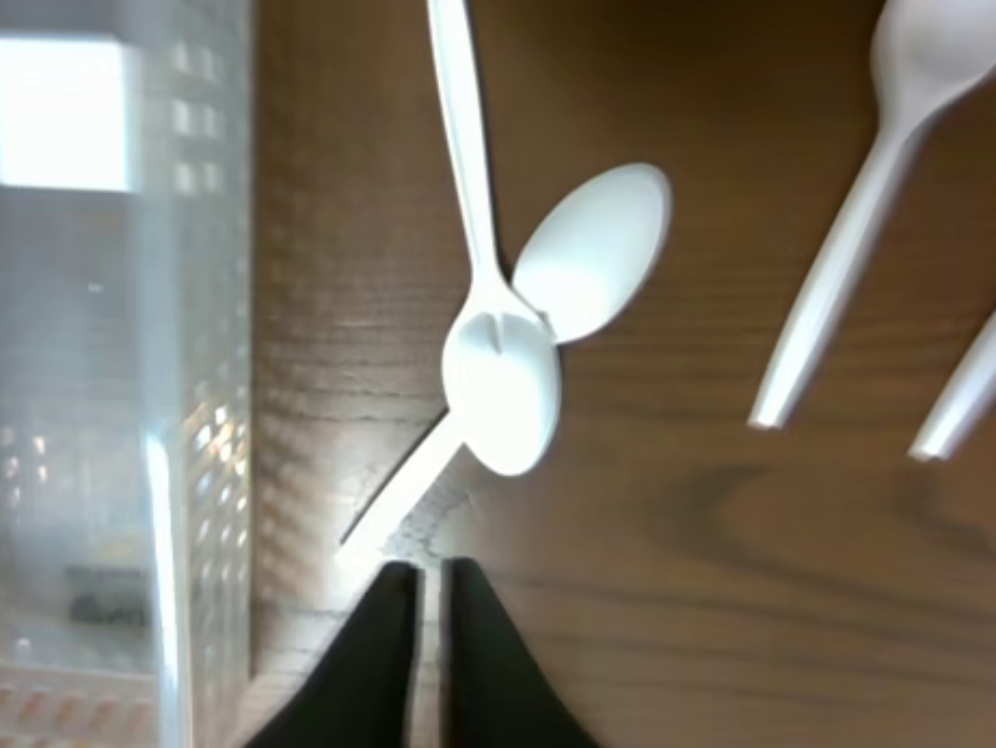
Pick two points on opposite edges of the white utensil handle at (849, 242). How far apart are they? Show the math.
Real size ≈ 10.0 cm
Edge pixels: (761, 426), (903, 130)
Apparent size = √((903 − 761)² + (426 − 130)²) = 328 px
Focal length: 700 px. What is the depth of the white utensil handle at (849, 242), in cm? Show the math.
Depth = focal length × real size ÷ apparent size = 700 × 10.0 ÷ 328 = 21.3 cm
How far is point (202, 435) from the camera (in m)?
0.249
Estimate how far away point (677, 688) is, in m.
0.266
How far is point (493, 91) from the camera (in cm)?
21.5
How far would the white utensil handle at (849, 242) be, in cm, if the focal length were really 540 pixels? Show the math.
Depth = focal length × real size ÷ apparent size = 540 × 10.0 ÷ 328 = 16.5 cm
